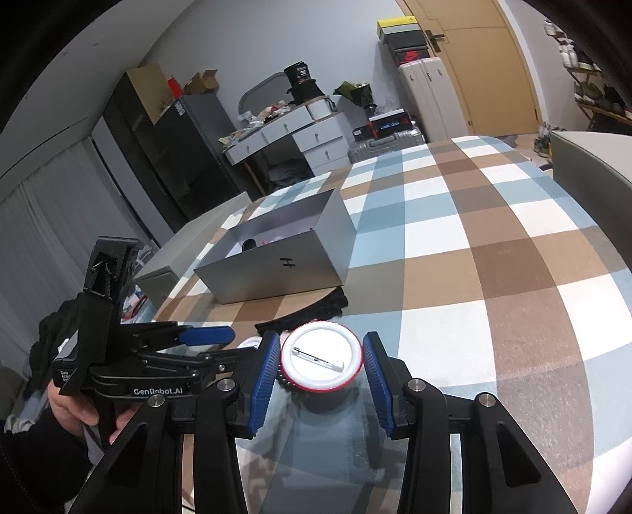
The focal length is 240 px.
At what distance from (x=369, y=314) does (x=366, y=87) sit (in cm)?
184.1

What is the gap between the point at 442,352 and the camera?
0.13 meters

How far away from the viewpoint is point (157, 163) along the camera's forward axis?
76.25 inches

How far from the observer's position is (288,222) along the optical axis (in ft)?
1.02

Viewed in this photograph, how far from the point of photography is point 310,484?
0.334 ft

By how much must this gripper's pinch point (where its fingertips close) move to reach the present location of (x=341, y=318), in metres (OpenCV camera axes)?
(0.014, 0.000, 0.068)

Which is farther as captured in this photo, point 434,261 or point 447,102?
point 447,102

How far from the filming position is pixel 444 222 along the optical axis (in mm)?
232

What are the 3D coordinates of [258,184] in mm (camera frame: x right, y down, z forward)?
(-573, -806, 2029)

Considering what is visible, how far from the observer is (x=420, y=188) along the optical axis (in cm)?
31.6

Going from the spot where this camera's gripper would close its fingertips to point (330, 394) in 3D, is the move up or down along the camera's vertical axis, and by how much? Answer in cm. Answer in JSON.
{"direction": "down", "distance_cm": 4.3}

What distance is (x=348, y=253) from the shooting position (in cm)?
25.2

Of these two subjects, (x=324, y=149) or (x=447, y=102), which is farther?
(x=324, y=149)

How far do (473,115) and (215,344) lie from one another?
2253 millimetres

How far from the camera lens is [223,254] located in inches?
12.83

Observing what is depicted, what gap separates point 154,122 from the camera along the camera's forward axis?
1.60m

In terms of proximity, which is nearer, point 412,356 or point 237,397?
point 237,397

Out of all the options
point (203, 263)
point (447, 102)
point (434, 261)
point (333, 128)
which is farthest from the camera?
point (333, 128)

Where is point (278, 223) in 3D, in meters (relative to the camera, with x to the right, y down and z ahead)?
(-0.058, -0.067, 0.315)

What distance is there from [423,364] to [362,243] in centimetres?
16.5

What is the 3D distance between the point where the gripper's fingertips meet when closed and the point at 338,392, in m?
0.04

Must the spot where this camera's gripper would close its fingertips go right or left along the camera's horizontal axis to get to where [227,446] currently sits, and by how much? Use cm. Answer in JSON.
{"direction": "left", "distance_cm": 2.7}

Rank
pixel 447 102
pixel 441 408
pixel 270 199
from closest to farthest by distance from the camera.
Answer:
pixel 441 408 → pixel 270 199 → pixel 447 102

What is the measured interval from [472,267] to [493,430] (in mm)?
152

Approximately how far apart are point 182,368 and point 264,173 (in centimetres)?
226.9

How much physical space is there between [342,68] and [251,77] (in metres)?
0.82

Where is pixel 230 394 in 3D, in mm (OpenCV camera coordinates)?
(-31, 40, 71)
